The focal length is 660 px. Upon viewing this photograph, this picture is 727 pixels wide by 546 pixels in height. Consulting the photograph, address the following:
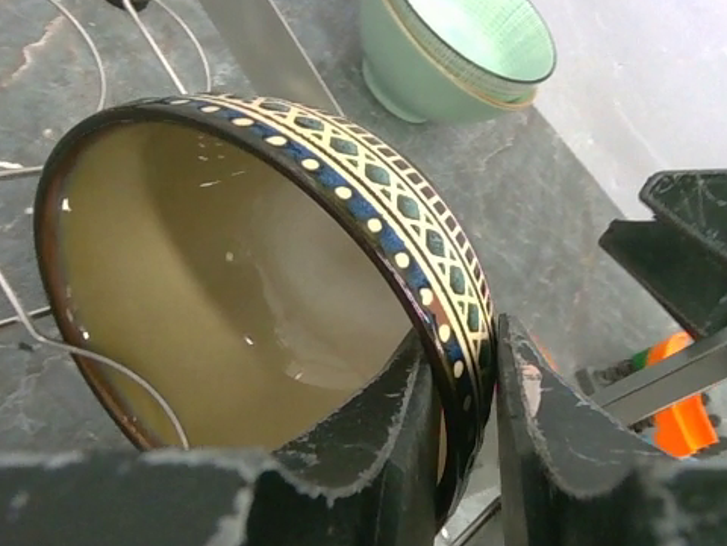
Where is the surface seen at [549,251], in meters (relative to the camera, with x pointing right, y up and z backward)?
(0.122, 0.014, -0.419)

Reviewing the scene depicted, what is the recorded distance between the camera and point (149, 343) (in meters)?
0.191

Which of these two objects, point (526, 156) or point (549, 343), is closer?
point (549, 343)

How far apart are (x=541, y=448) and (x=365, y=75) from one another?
33.9 cm

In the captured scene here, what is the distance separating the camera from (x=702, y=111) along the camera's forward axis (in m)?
0.478

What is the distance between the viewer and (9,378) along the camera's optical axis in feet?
0.702

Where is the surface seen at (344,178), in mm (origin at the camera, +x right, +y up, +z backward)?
(-3, 17, -117)

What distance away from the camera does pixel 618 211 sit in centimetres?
50.9

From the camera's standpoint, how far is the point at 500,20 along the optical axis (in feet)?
1.293

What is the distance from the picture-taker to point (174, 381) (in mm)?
193

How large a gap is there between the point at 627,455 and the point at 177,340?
0.143 metres

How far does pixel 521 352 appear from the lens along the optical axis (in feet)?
0.379

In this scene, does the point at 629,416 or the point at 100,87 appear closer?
the point at 629,416

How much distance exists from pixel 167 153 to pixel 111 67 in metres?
0.153

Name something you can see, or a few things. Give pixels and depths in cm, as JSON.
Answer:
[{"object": "dark patterned bowl", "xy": [218, 281], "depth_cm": 18.6}]

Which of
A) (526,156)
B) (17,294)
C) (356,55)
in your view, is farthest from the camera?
(526,156)

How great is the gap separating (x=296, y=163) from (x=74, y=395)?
0.467 ft

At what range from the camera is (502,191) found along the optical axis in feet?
1.374
